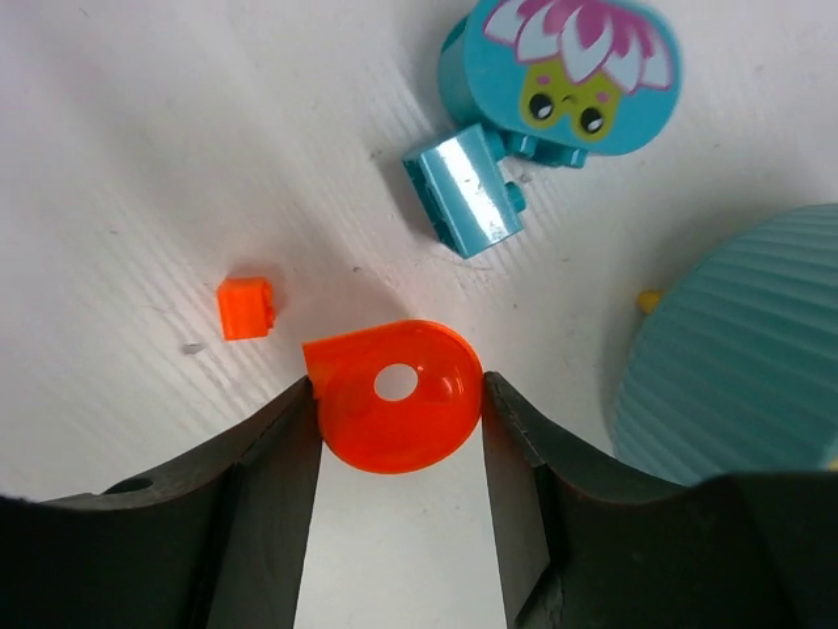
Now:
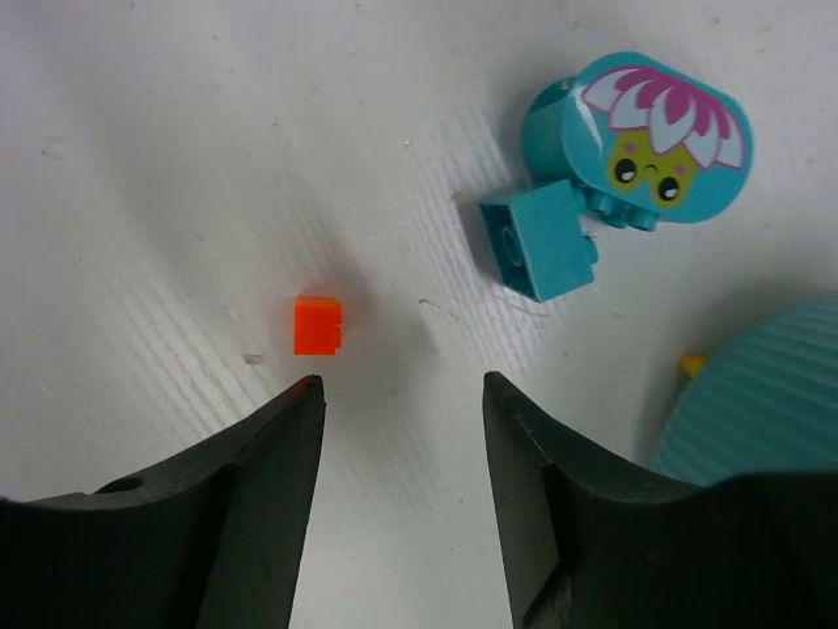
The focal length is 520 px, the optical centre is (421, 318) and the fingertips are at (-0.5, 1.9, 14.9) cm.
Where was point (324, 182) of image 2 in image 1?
[232, 157]
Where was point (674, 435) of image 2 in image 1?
[632, 379]
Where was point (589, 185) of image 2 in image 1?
[504, 127]
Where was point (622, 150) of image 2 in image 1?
[535, 83]
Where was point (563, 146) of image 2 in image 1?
[470, 86]
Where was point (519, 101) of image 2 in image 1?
[431, 41]
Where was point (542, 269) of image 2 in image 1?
[466, 223]
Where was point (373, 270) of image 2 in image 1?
[299, 244]
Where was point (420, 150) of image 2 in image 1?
[330, 109]
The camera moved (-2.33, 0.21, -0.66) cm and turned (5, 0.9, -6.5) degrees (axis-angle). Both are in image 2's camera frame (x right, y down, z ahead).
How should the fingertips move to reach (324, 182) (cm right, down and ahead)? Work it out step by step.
Same point in image 1: (232, 157)
Lens distortion: small
Corrected for the turn = (232, 157) rotated by (-5, -0.9, 6.5) degrees = (244, 184)
Disparity in x = 244 - 324 = -80 px
Pixels from centre = 244 - 421 = -177 px
Depth = (focal length * move right - pixels from centre * move ahead) / disparity = (520 * (-2.33) - (-177) * (-0.66)) / (-80) = (-1211.6 - 116.82) / (-80) = -1328.42 / (-80) = 16.6 cm
Right of the camera = (x - centre x) * depth / focal length = (324 - 421) * 16.6 / 520 = -3.1 cm
Down from the camera = (y - centre y) * depth / focal length = (182 - 318) * 16.6 / 520 = -4.3 cm
Offset = (right, down, depth) - fingertips = (-3.1, -4.3, 16.6) - (-0.5, 1.9, 14.9) = (-2.6, -6.2, 1.7) cm
Between the fingers? no
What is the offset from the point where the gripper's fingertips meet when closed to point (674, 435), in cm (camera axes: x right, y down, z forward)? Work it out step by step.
Same point in image 1: (632, 379)
Lens distortion: small
Corrected for the turn = (632, 379) rotated by (-5, -0.9, 6.5) degrees = (615, 448)
Disparity in x = 615 - 674 = -59 px
Pixels from centre = 615 - 421 = 194 px
Depth = (focal length * move right - pixels from centre * move ahead) / disparity = (520 * (-2.33) - 194 * (-0.66)) / (-59) = (-1211.6 - (-128.04)) / (-59) = -1083.56 / (-59) = 18.4 cm
Right of the camera = (x - centre x) * depth / focal length = (674 - 421) * 18.4 / 520 = 9.0 cm
Down from the camera = (y - centre y) * depth / focal length = (435 - 318) * 18.4 / 520 = 4.1 cm
Offset = (right, down, depth) - fingertips = (9.0, 4.1, 18.4) - (-0.5, 1.9, 14.9) = (9.5, 2.2, 3.5) cm
Between the fingers? no
